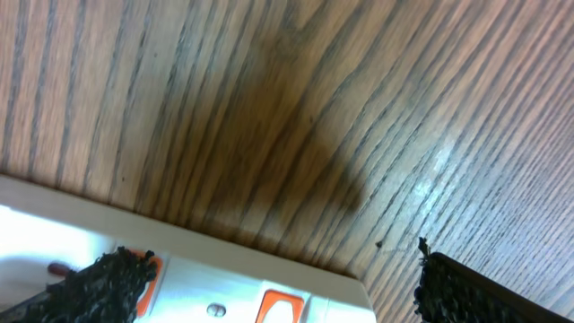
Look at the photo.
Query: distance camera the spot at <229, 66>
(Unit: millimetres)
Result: 101mm
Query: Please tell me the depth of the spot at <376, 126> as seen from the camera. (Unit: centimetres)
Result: 11.0cm
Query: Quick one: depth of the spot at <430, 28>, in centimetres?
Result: 10.0cm
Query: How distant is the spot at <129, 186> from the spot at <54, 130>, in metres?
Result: 0.033m
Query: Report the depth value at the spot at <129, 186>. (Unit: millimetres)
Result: 114mm
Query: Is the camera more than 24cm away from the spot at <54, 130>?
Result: nope
